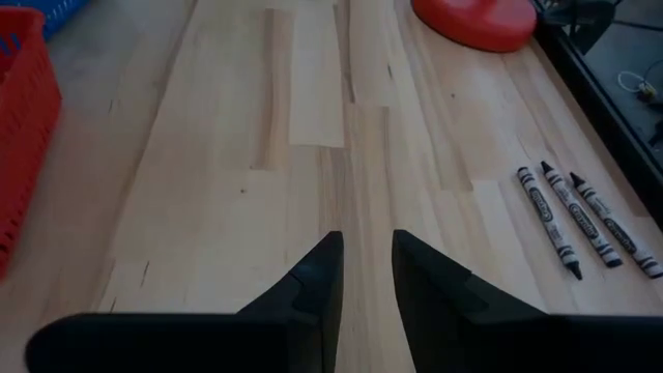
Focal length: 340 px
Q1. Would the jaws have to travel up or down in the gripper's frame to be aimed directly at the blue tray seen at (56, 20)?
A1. Up.

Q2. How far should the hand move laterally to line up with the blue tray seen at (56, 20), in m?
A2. Left 0.221 m.

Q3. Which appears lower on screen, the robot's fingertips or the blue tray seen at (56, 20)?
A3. The robot's fingertips.

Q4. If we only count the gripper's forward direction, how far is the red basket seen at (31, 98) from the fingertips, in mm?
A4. 87 mm.

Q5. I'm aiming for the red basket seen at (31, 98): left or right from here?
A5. Left.

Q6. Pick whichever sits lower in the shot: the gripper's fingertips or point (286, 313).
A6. Point (286, 313).

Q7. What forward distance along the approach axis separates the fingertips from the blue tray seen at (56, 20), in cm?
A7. 18.3 cm.

